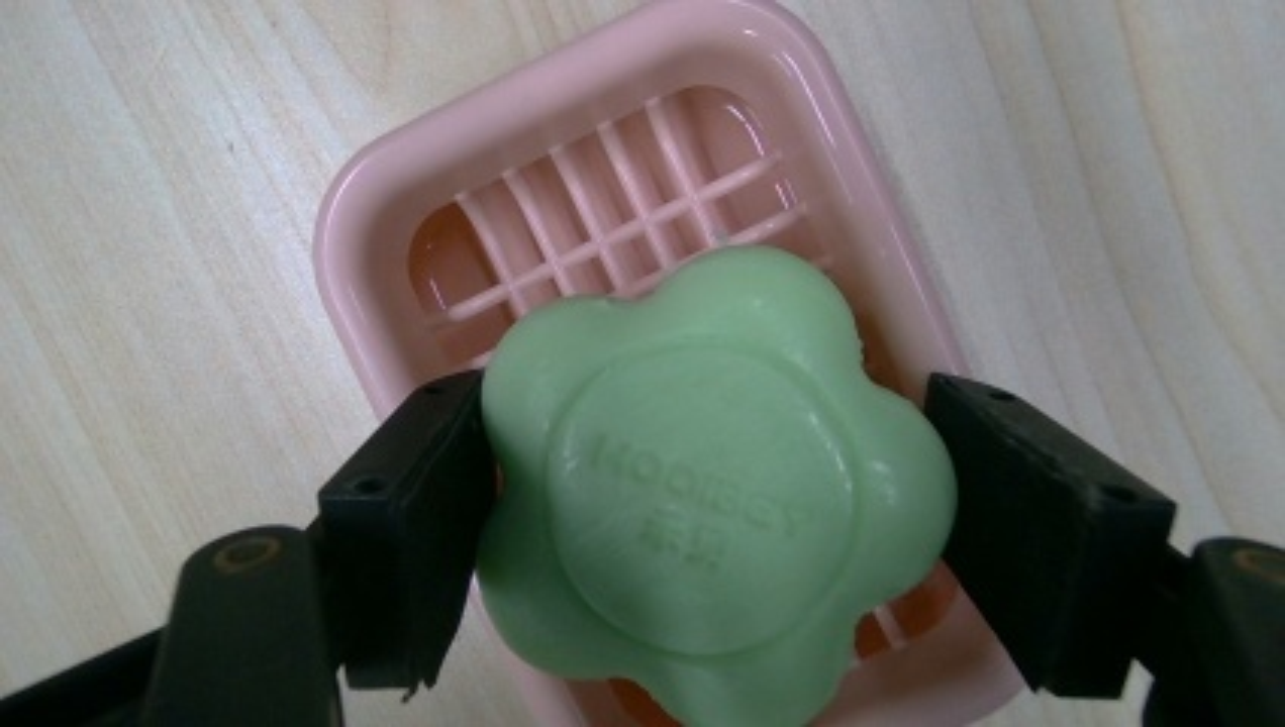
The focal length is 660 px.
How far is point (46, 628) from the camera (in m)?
0.144
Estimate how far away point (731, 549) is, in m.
0.066
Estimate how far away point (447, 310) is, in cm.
11.5
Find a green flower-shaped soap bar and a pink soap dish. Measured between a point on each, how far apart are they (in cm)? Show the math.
Green flower-shaped soap bar: at (725, 510), depth ≈ 6.6 cm
Pink soap dish: at (668, 143), depth ≈ 11.0 cm
Gap in the image plane ≈ 5.2 cm
Depth gap = 11.0 - 6.6 = 4.4 cm
Distance = sqrt(gap in the image plane^2 + depth gap^2) = sqrt(5.2^2 + 4.4^2) = 6.8 cm
